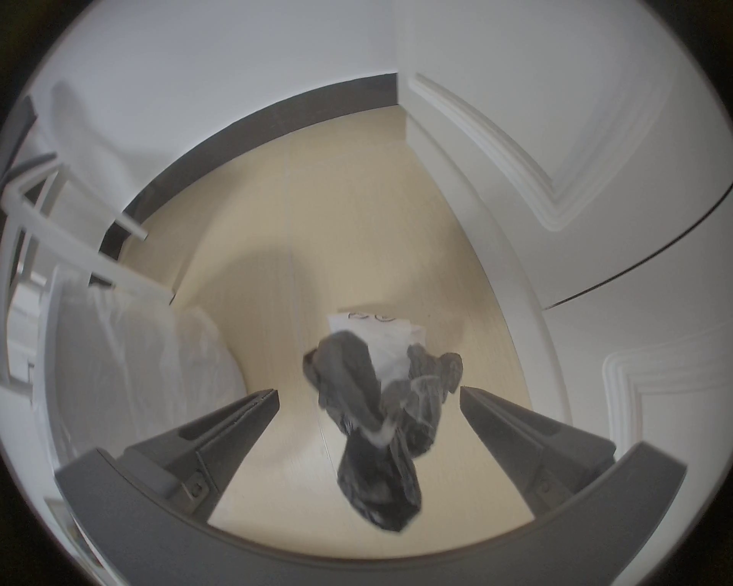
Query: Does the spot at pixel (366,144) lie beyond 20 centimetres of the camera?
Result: Yes.
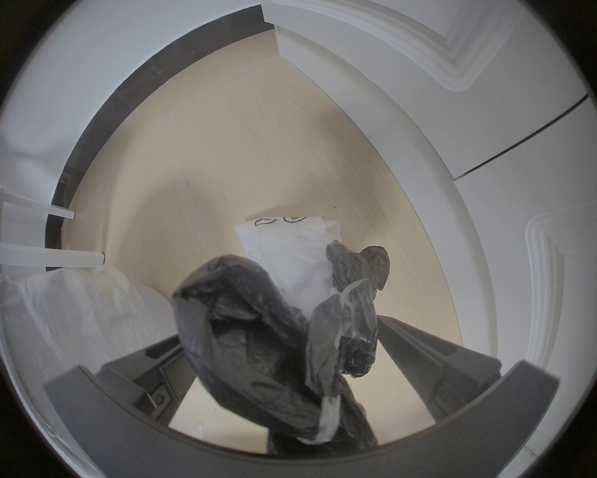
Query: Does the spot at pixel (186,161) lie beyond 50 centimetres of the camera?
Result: No.
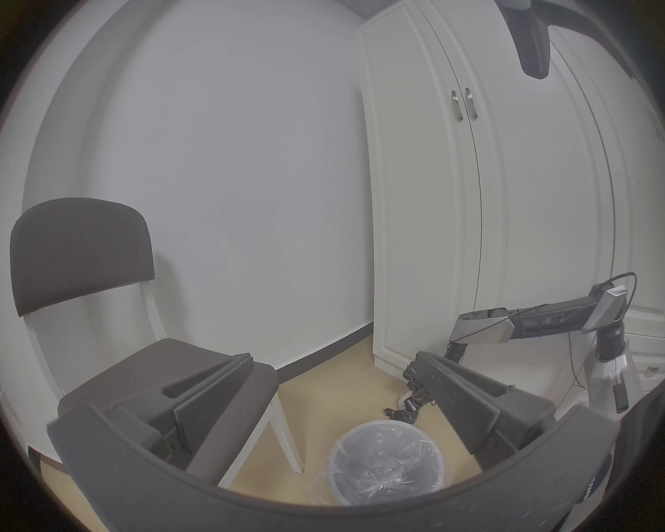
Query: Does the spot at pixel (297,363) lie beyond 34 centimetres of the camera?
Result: Yes.
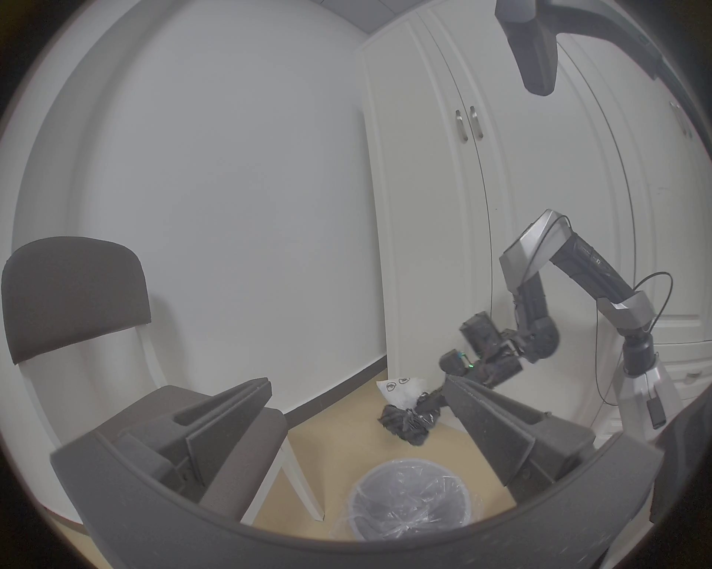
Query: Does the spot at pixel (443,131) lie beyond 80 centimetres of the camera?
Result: No.
